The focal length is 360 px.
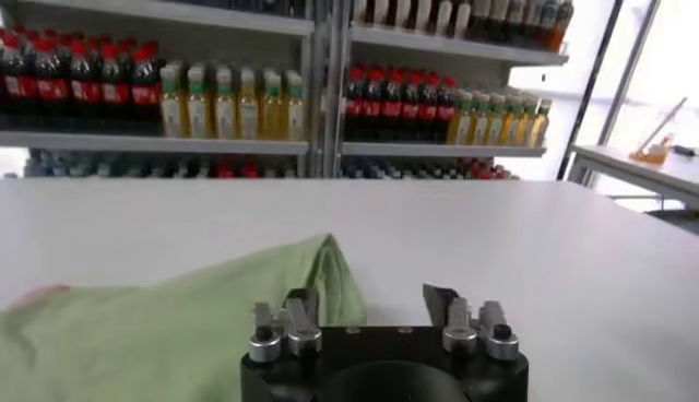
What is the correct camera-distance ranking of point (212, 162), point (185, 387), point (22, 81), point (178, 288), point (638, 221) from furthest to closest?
point (212, 162), point (22, 81), point (638, 221), point (178, 288), point (185, 387)

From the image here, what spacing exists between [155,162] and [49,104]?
1.122 ft

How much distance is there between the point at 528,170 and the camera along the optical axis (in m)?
2.090

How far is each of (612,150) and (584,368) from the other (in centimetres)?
128.0

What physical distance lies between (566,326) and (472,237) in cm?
18.3

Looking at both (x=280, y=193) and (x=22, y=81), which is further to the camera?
(x=22, y=81)

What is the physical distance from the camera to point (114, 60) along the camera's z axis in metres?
0.958

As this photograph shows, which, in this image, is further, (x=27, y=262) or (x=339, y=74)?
(x=339, y=74)

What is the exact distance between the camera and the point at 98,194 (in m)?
0.519

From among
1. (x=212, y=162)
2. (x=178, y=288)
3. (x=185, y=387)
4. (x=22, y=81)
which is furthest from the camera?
(x=212, y=162)

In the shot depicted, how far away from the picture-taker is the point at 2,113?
0.926 meters

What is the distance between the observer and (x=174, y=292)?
0.338 meters

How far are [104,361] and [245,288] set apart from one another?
0.124 m

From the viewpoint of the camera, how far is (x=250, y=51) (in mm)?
1297

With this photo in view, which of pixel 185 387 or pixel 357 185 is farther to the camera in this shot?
pixel 357 185

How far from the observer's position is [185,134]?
106.4cm

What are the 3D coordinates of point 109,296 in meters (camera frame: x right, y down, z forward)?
(-0.214, 0.080, 0.319)

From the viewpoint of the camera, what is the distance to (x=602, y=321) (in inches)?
15.25

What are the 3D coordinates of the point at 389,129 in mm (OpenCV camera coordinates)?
(139, -270, 1261)

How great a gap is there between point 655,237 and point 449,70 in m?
1.164

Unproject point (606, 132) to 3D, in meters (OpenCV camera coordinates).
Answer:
(1.731, -0.498, 2.403)

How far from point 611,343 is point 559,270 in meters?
0.132

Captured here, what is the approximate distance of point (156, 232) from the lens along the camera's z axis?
0.447m
